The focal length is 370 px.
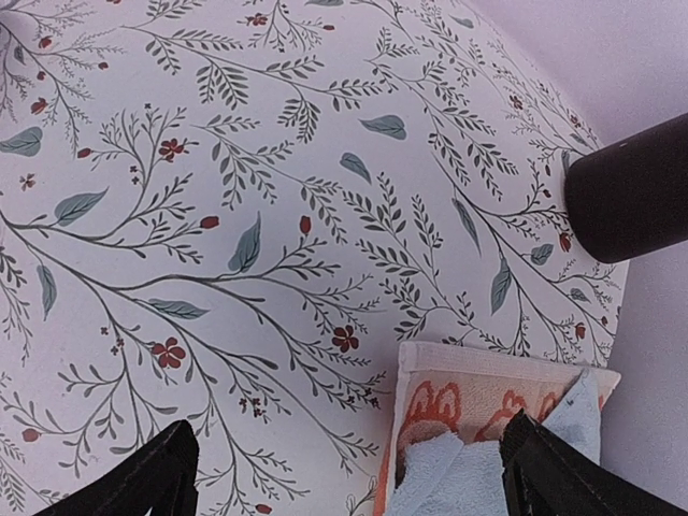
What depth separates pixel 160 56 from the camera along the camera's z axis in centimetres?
18.2

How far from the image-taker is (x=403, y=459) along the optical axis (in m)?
0.17

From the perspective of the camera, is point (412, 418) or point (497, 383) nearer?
point (412, 418)

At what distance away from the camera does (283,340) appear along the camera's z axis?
0.18 m

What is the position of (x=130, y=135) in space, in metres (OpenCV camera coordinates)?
(-0.118, -0.065, 0.169)

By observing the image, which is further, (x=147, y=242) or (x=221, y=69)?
(x=221, y=69)

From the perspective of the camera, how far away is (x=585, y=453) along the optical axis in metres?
0.21

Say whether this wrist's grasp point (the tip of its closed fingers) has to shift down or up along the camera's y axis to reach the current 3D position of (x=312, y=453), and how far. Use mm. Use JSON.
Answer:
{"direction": "down", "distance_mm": 50}

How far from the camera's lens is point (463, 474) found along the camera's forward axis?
17.3cm

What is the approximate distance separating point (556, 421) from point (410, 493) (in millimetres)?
135

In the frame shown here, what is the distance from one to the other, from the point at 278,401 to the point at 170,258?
8.9cm

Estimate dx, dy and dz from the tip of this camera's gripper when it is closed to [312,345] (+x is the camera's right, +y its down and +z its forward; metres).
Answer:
(-0.018, -0.007, 0.088)

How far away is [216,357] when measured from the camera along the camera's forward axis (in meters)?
0.17

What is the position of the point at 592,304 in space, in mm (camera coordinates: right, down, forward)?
(211, 42, 263)

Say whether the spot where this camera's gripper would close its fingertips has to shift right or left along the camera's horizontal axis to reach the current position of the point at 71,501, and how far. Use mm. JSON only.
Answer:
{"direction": "left", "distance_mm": 57}

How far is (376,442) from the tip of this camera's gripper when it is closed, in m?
0.10

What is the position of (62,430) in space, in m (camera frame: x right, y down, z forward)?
(-0.141, 0.087, 0.130)

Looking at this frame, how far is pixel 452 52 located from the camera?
0.863 ft

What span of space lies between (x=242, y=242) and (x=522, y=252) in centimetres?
19.0

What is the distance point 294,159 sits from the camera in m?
0.20

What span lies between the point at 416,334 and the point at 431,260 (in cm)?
4.5

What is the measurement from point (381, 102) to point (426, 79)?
51mm

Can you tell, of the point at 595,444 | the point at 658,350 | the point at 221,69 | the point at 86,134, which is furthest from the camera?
the point at 658,350

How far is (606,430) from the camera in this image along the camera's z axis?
24.9cm

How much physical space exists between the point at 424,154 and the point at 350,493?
210mm

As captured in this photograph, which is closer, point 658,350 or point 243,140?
point 243,140

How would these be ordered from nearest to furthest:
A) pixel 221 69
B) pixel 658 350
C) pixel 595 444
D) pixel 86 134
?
pixel 86 134
pixel 221 69
pixel 595 444
pixel 658 350
